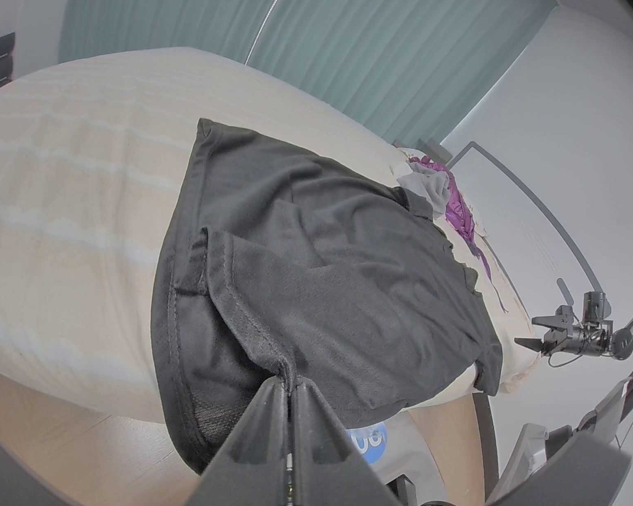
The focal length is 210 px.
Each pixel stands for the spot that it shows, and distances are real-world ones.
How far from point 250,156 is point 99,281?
0.217m

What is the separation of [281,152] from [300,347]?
266 mm

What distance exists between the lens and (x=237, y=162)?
8.87 inches

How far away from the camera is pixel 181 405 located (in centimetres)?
7.7

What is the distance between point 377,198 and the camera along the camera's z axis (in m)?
0.362

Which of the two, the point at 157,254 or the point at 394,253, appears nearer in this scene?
the point at 157,254

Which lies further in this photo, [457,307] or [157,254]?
[457,307]

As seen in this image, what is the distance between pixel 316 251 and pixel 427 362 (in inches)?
6.44

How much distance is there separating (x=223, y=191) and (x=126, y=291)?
12.4 centimetres

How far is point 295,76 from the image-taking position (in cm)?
125.7

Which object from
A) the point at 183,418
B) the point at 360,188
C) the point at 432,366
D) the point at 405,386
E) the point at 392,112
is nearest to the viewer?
the point at 183,418

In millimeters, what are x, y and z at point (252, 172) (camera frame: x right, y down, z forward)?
(-70, -91, 223)

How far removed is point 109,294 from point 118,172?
0.118 meters

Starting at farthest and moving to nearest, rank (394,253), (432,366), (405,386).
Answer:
(394,253) → (432,366) → (405,386)

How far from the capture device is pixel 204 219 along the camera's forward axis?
0.151m

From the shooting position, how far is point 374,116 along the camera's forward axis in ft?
5.064

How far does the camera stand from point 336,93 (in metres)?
1.381

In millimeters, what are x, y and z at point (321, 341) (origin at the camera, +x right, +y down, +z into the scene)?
(4, 59, 135)

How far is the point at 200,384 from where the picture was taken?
0.087m

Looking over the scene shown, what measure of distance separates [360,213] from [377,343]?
18.4 cm

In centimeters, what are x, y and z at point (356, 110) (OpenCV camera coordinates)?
(33.2, -110.0, 149.8)

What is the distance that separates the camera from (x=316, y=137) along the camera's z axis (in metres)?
0.461

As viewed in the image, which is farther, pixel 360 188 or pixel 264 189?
pixel 360 188
